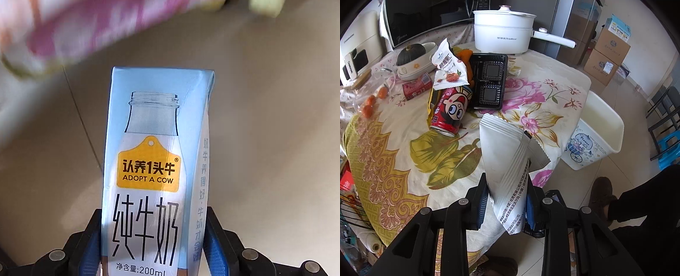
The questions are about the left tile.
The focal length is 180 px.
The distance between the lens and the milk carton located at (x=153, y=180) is 9 cm.
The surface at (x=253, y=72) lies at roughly 15 cm from the camera.
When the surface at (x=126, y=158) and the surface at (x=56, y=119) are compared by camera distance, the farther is the surface at (x=56, y=119).
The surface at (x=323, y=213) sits 14 cm from the camera.
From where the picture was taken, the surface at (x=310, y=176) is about 14 cm away.
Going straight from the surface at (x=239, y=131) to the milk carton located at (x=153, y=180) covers 8 cm.
